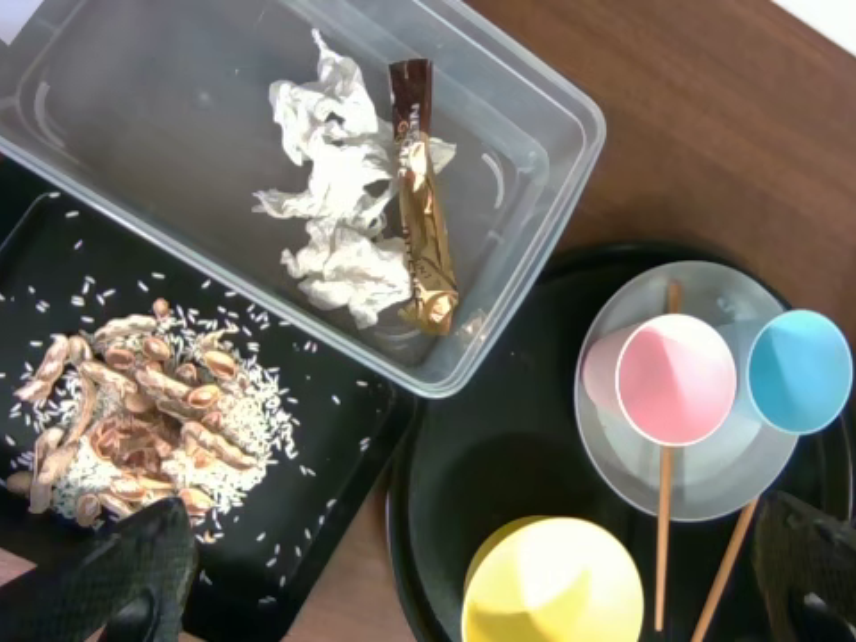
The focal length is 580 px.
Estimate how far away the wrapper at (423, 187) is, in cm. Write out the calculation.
Physical size ≈ 16.5 cm
Endpoints: (418, 59), (430, 333)
Apparent size = √((430 - 418)² + (333 - 59)²) = 274 px
Distance = focal length · physical size / apparent size = 580 · 16.5 / 274 = 34.9 cm
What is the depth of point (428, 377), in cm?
32.4
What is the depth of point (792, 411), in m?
0.37
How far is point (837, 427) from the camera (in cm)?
45.6
